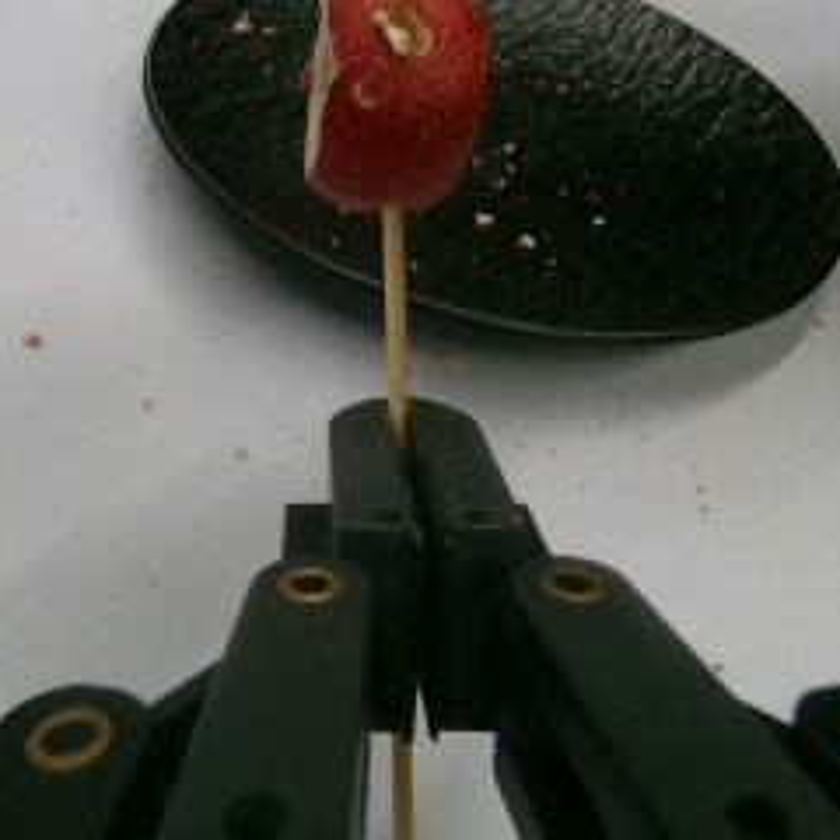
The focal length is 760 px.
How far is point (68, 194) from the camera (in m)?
0.21
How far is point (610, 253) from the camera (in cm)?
20.2
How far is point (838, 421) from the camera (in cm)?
19.0
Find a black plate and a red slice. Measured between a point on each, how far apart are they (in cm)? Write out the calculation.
Black plate: pixel (656, 183), depth ≈ 23.1 cm
Red slice: pixel (404, 47), depth ≈ 8.2 cm
Gap in the image plane ≈ 10.0 cm
Depth gap = 23.1 - 8.2 = 14.9 cm
Distance = √(gap in the image plane² + depth gap²) = √(10.0² + 14.9²) = 17.9 cm
